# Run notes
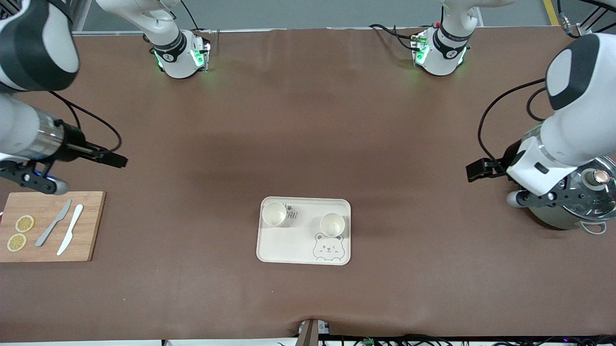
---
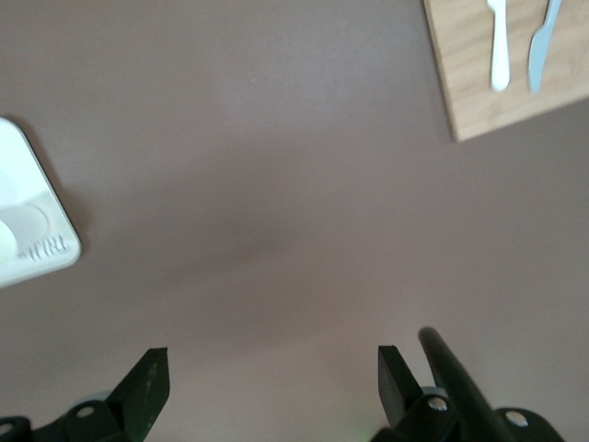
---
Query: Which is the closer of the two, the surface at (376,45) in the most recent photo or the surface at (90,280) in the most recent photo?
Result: surface at (376,45) in the most recent photo
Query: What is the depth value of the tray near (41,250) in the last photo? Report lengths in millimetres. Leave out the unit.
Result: 523
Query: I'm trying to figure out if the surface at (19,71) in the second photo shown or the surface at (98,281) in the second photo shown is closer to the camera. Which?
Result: surface at (19,71) in the second photo shown
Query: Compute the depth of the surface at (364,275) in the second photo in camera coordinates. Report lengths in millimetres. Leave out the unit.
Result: 562
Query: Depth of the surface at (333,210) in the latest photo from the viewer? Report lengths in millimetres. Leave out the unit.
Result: 528
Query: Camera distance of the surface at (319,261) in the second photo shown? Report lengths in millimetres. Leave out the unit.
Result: 551
